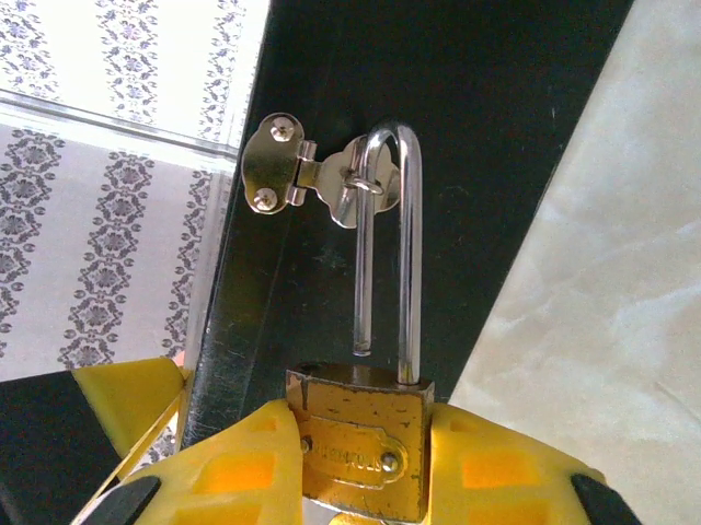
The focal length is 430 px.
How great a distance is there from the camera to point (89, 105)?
67.2 cm

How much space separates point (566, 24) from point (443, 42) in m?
0.032

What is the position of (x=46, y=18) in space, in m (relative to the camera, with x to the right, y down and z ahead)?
(-0.370, -0.303, 0.519)

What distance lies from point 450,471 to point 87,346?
69.4cm

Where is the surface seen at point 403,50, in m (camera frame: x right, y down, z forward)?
(0.012, -0.049, 0.098)

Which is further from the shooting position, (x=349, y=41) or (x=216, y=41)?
(x=216, y=41)

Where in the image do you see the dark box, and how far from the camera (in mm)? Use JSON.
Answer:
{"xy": [471, 109], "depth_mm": 107}

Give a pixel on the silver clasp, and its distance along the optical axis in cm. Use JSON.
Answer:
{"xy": [283, 164], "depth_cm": 10.2}

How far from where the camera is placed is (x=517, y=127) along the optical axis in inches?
4.37

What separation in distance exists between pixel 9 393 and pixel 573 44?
197 mm

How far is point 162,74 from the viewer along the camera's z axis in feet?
1.977

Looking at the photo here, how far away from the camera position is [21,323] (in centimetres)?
60.1

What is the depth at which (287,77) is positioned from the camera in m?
0.096

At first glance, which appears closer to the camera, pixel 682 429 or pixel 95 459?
pixel 682 429

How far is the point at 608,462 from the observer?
0.095 metres

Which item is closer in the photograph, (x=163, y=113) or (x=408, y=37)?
(x=408, y=37)

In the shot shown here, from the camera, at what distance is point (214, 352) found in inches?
5.43

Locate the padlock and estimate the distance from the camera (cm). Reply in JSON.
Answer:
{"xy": [362, 432], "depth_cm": 8.1}

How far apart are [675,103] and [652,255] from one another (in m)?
0.034

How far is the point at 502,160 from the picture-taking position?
0.115 metres
